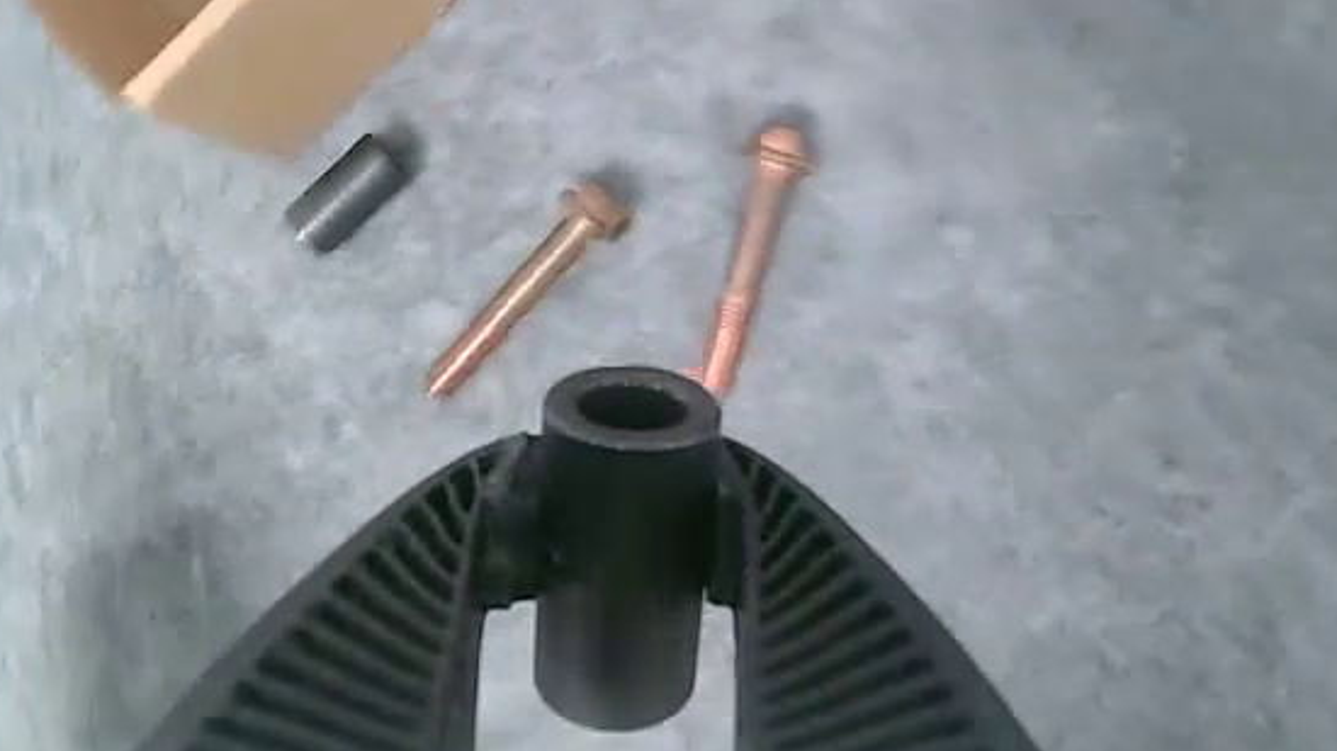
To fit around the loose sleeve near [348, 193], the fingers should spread 0.017 m.
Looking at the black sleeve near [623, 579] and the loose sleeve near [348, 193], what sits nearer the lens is the black sleeve.
